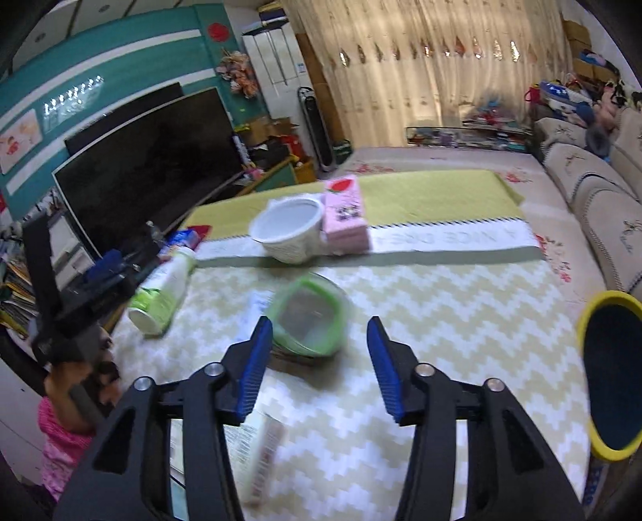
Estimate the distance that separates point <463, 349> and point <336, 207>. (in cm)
21.3 centimeters
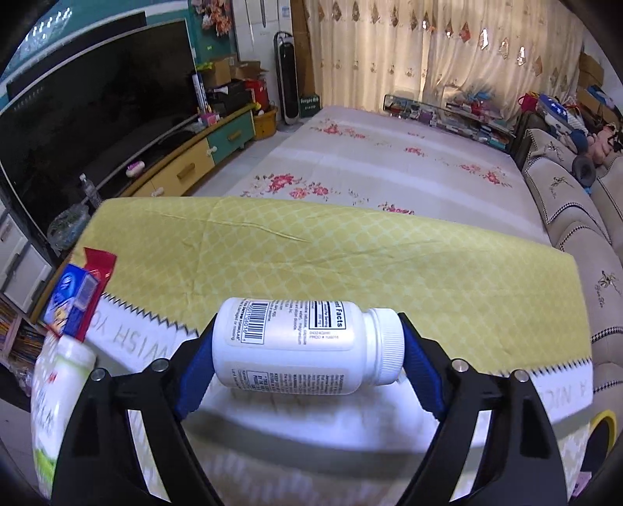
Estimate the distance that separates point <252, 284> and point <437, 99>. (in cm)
259.7 centimeters
